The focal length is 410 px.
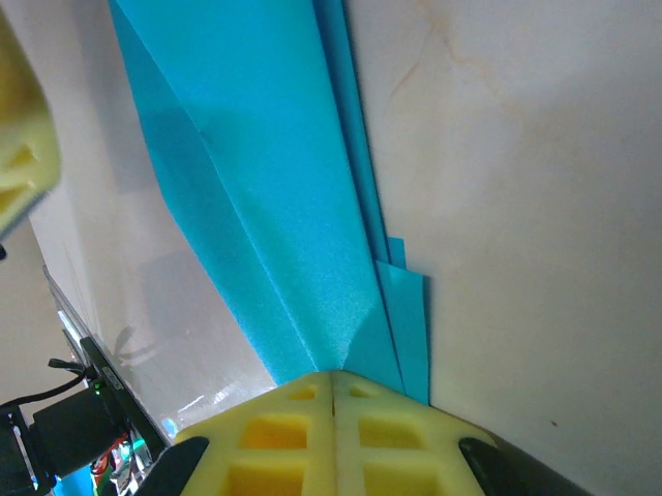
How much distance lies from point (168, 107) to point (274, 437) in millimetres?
86

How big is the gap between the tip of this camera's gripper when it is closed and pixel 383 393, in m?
0.018

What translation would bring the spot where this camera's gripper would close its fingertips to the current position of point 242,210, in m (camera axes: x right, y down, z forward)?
(-0.021, -0.042, 0.001)

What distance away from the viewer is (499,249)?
5.4 cm

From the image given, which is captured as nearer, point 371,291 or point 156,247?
point 371,291

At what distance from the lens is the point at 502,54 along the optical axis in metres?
0.047

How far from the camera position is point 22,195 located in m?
0.066

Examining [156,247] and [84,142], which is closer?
[156,247]

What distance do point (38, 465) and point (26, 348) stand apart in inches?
13.64

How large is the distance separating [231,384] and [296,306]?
0.074 metres

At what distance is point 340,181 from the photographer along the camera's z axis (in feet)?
0.227

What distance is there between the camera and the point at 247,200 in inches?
3.61

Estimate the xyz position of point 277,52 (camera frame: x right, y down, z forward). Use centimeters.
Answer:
(-0.9, -3.3, 6.9)

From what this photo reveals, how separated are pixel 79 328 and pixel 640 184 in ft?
1.955

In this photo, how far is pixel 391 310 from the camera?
7.2 cm

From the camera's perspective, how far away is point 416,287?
0.218 ft

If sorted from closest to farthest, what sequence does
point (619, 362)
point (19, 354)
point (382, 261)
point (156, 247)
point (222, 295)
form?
point (619, 362) < point (382, 261) < point (222, 295) < point (156, 247) < point (19, 354)

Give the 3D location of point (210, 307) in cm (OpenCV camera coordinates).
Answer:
(-4.1, 2.1, 14.1)

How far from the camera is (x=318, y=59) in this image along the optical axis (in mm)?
64

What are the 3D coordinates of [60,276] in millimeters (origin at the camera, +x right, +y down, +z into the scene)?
(-311, 33, 466)

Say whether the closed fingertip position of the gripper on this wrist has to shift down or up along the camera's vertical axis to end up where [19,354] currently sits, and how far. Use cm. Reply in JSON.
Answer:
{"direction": "down", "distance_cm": 12.3}

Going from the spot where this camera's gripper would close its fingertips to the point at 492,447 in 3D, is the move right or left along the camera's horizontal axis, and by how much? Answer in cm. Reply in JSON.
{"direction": "right", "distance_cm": 2.3}

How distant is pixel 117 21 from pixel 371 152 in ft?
0.302

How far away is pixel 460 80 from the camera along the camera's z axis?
0.167 feet

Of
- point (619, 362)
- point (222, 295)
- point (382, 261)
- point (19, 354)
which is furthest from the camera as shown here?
point (19, 354)

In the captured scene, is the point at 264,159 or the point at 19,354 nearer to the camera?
the point at 264,159
